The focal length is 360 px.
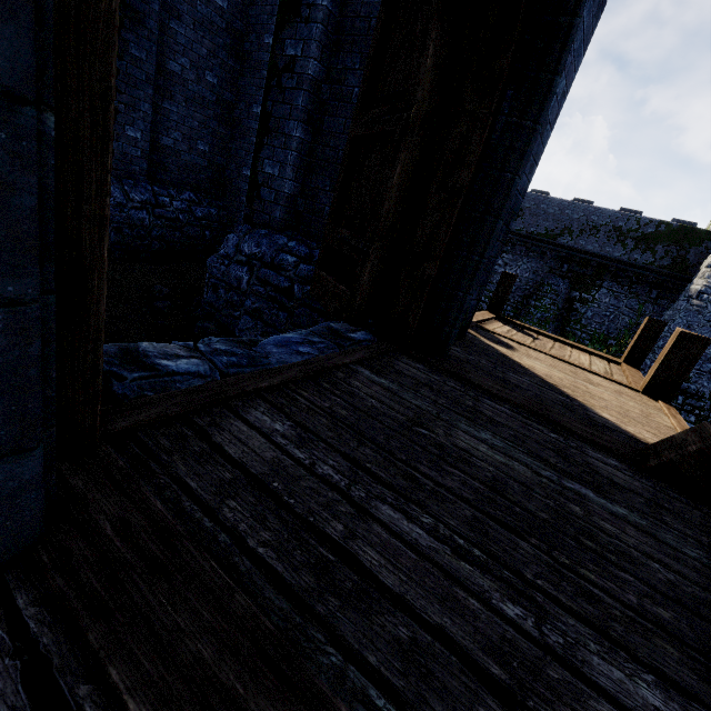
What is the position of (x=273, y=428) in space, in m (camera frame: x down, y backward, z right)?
(0.37, -1.79, -0.41)

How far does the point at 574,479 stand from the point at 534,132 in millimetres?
2725

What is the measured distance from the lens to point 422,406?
2.54 metres

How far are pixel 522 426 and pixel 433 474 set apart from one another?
127 cm

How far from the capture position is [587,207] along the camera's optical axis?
859 inches

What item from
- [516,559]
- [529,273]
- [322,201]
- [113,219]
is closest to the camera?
[516,559]

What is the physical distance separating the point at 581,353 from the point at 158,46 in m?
11.3

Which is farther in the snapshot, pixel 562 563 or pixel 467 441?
pixel 467 441

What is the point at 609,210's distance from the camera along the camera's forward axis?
21281mm

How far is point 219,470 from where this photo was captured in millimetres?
1427

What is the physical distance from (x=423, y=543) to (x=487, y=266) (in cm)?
374

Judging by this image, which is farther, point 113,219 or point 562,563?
point 113,219

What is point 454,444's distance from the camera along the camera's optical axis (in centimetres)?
216

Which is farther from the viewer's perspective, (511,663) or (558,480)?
(558,480)

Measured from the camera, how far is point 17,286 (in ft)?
2.27

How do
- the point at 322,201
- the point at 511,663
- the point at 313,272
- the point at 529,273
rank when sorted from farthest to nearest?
the point at 529,273 → the point at 322,201 → the point at 313,272 → the point at 511,663

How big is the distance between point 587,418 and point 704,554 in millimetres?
1585

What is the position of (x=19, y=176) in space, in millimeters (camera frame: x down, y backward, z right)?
(-318, -630, -596)

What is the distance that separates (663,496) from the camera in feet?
7.68

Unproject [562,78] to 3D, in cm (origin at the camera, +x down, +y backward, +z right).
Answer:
(-282, -362, 211)

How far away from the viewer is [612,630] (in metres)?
1.27

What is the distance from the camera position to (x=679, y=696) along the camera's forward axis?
1120mm

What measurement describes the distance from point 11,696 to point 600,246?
89.4 ft
